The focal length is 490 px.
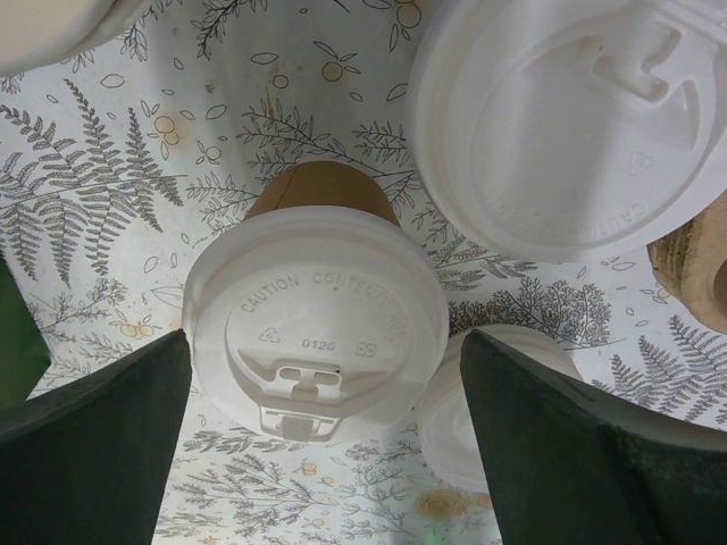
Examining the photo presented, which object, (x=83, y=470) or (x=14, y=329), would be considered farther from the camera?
(x=14, y=329)

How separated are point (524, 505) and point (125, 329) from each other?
241 mm

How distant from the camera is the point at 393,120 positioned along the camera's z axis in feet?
0.717

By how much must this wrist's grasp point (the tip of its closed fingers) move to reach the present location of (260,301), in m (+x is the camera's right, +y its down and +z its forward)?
(-0.018, -0.012, -0.007)

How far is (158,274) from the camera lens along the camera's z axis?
10.02 inches

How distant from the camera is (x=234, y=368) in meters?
0.154

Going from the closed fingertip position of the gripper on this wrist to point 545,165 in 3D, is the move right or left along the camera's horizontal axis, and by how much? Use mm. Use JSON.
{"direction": "right", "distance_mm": 58}

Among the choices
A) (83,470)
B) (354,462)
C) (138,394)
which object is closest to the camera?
(83,470)

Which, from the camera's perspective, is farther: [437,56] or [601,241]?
[601,241]

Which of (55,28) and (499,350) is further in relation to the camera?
(499,350)

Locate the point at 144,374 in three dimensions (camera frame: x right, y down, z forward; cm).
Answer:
(-5.0, 2.3, 10.8)

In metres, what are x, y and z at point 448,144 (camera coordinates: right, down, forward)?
(0.021, -0.032, 0.125)

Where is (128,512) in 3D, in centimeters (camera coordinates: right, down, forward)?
(-4.9, 5.1, 9.9)

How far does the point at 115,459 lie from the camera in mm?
93

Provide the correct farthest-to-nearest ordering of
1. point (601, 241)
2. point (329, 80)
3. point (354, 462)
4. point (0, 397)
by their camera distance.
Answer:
point (354, 462)
point (0, 397)
point (329, 80)
point (601, 241)

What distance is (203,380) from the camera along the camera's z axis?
153mm

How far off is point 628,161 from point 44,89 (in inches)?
8.81

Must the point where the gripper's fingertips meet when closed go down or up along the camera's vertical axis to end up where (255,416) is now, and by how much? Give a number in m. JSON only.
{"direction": "down", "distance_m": 0.028}

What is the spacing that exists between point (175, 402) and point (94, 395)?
0.044m

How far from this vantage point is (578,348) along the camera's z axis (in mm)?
294

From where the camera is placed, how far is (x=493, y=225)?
0.447 ft

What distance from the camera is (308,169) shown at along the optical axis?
0.210 metres

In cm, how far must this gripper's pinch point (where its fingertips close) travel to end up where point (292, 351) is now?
1.3

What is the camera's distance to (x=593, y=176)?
130 millimetres

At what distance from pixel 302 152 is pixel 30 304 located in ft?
0.590

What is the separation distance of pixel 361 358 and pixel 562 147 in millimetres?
83

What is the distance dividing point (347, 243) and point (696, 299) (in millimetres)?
140
